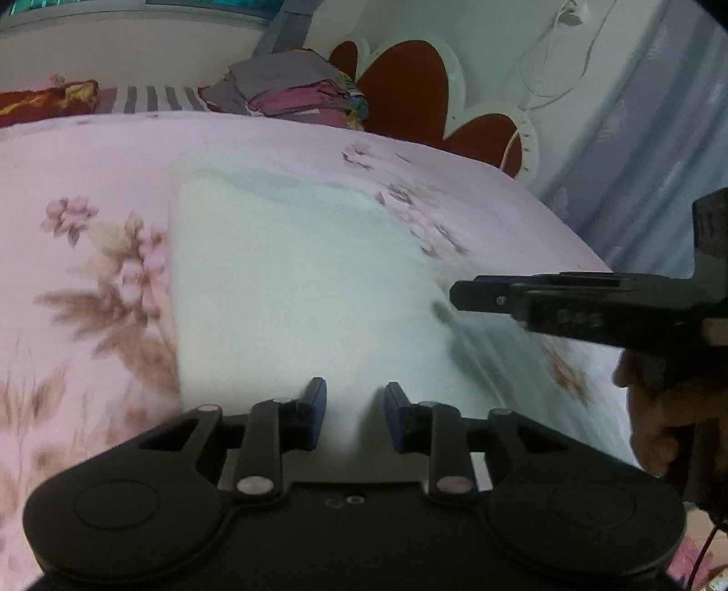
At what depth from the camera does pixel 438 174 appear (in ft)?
1.915

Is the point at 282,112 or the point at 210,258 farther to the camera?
the point at 282,112

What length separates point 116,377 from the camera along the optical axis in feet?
0.434

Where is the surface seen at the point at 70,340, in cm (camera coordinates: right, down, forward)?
(-15.0, 1.6, 12.9)

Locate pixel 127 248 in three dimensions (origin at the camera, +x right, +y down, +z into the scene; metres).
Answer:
(-0.154, -0.040, 0.187)

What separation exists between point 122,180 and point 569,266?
2.296 feet

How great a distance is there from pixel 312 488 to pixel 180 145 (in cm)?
37.2

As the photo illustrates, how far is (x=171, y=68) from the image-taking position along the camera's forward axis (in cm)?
118.1

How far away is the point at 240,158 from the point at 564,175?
943mm

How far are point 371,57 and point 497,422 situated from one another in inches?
70.39

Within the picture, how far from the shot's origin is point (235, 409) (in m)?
0.147

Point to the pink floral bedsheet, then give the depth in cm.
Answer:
[91, 150], 23.6 cm

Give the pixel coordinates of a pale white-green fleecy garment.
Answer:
(291, 291)

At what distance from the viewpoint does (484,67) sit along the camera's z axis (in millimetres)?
1007

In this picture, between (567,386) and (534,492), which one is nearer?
(534,492)

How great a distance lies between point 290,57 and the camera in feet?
4.115

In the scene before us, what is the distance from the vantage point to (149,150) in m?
0.274

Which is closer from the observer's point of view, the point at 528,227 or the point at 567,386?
the point at 567,386

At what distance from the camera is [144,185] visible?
9.31 inches

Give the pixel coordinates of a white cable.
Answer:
(553, 32)
